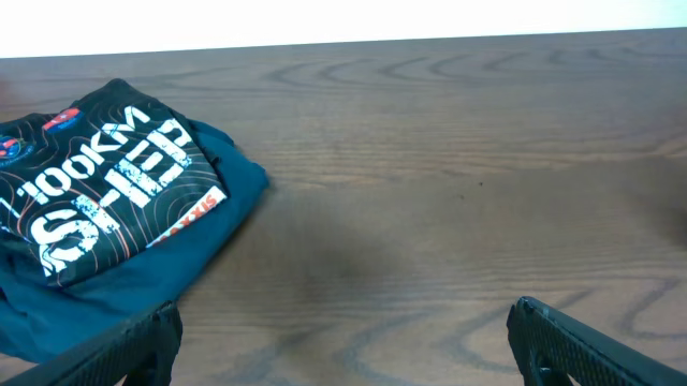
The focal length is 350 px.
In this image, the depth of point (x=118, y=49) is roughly 65 centimetres.
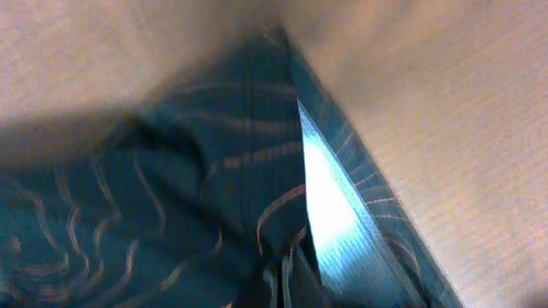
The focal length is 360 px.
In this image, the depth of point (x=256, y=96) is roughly 16 centimetres.
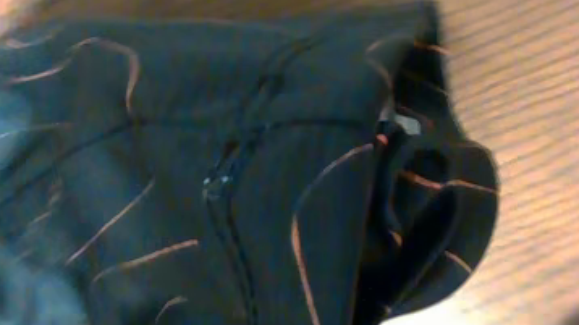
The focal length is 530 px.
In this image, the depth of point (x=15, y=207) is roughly 18 centimetres.
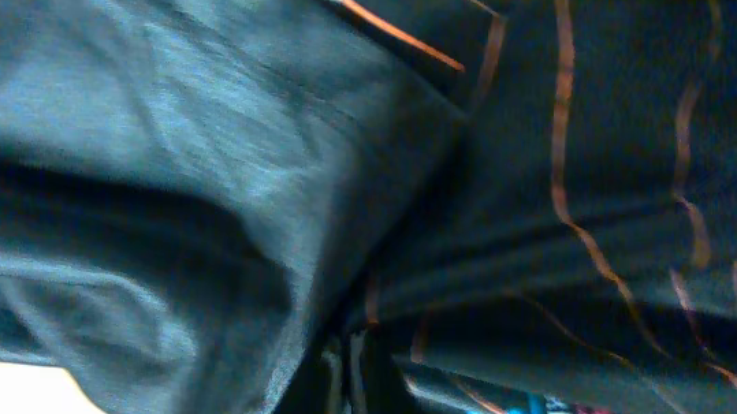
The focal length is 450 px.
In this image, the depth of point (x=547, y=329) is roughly 10 centimetres.
